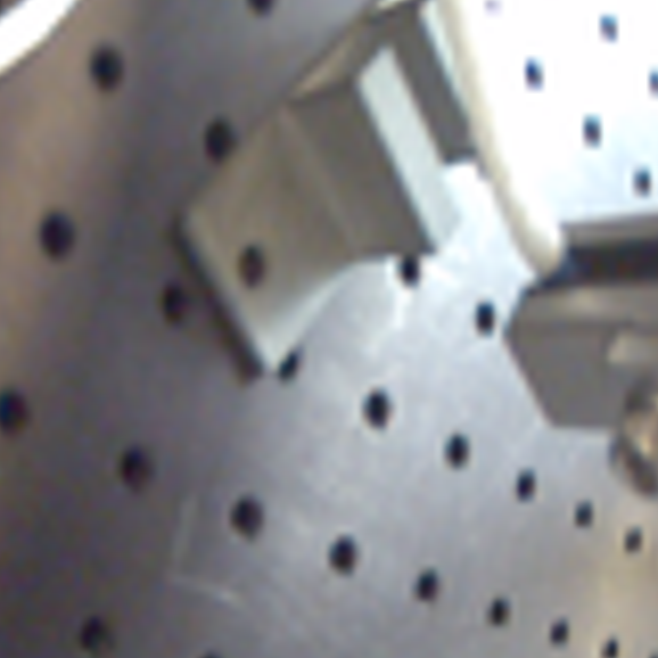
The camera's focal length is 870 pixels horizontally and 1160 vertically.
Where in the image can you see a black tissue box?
I can't answer that: there isn't a black tissue box in the photo.
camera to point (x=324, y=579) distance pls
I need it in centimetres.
17.8 cm
